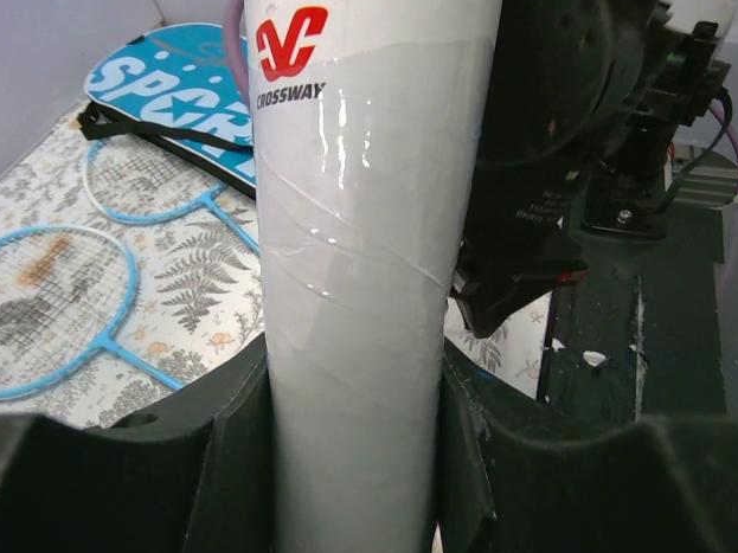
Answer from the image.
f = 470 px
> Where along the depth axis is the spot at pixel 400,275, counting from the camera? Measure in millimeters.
Close to 89 millimeters.
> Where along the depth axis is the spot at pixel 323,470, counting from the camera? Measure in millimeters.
Close to 95 millimeters.
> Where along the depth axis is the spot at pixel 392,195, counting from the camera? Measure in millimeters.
Close to 86 millimeters.
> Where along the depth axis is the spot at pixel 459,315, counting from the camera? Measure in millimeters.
Close to 393 millimeters.
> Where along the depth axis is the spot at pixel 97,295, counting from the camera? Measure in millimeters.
Close to 461 millimeters.
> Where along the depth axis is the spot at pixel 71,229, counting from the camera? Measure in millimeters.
Close to 525 millimeters.
